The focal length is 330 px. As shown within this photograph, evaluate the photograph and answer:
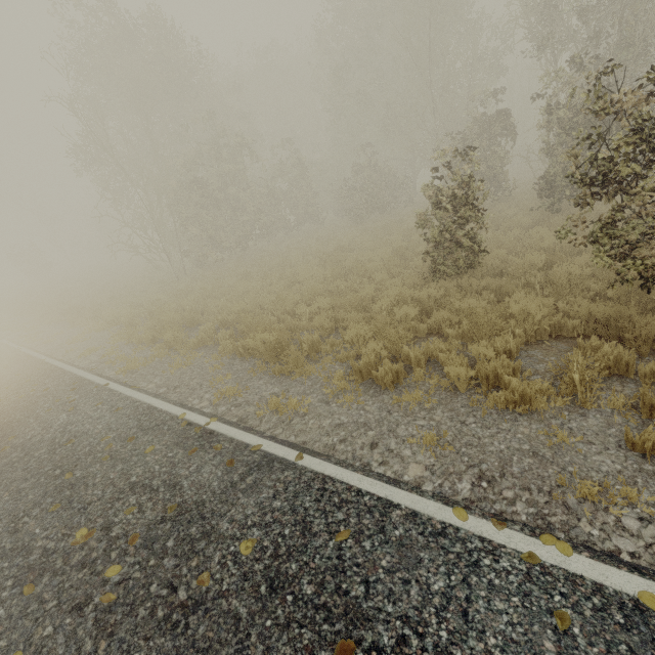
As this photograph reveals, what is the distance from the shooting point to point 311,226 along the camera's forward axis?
84.2ft

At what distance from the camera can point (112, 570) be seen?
313 cm

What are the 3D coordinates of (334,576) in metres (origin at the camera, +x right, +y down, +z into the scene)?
(0.05, 2.05, 2.69)

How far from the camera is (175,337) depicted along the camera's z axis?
875cm

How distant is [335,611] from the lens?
2465mm

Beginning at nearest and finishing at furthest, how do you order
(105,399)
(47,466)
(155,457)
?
(155,457) → (47,466) → (105,399)

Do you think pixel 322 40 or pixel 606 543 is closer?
pixel 606 543

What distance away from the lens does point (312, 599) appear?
101 inches

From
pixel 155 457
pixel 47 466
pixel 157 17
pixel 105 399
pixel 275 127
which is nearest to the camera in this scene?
pixel 155 457

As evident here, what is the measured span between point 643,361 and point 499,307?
7.21 ft

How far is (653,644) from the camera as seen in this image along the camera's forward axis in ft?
6.51

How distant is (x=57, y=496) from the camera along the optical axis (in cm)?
427

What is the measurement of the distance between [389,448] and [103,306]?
50.9ft

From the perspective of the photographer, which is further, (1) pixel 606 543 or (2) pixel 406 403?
(2) pixel 406 403

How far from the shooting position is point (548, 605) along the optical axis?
2.25m

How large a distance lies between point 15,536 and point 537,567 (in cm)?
539

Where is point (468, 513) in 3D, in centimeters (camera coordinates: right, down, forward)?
(128, 170, 299)

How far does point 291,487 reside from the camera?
12.0 ft

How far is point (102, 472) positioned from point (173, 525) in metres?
1.82

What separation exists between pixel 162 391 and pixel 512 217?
14.4 metres

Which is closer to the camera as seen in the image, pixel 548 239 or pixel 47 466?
pixel 47 466

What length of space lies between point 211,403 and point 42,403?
14.1 ft

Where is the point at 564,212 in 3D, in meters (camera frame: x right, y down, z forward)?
(8.87, -4.31, 12.27)
